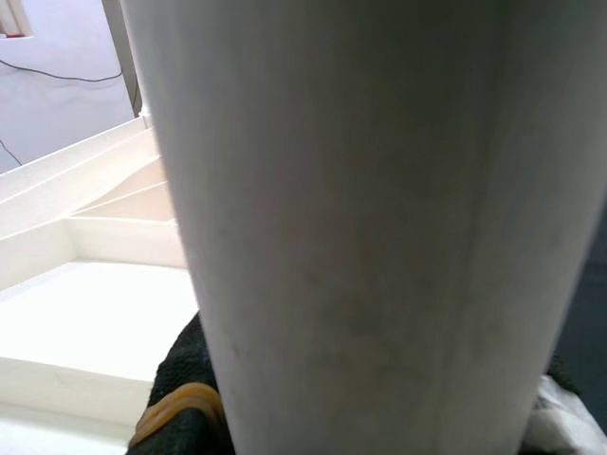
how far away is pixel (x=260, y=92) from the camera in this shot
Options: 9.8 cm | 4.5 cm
4.5 cm
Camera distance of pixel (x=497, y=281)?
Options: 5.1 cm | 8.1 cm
5.1 cm
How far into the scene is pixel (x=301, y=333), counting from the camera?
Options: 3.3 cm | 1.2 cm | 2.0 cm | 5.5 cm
5.5 cm
